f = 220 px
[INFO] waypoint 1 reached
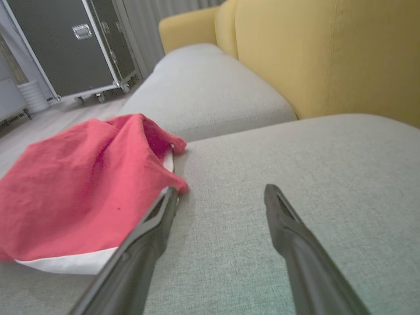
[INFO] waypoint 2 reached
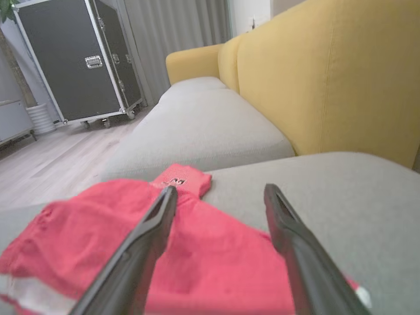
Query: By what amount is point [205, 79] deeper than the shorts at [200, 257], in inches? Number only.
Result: 86.8
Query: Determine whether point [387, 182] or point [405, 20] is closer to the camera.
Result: point [387, 182]
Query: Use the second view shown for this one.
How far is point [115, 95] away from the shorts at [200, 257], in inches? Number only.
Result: 101.1
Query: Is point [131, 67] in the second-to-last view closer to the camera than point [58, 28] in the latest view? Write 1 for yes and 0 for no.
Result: 0
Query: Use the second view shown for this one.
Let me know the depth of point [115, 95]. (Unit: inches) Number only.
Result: 95.6
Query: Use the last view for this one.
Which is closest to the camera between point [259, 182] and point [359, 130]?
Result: point [259, 182]
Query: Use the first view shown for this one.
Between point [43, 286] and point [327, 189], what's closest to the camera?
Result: point [43, 286]
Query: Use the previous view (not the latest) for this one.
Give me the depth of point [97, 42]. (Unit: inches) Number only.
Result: 86.8
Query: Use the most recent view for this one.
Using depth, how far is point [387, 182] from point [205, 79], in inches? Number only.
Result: 90.0
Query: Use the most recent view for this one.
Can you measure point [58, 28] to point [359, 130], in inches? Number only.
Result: 106.1
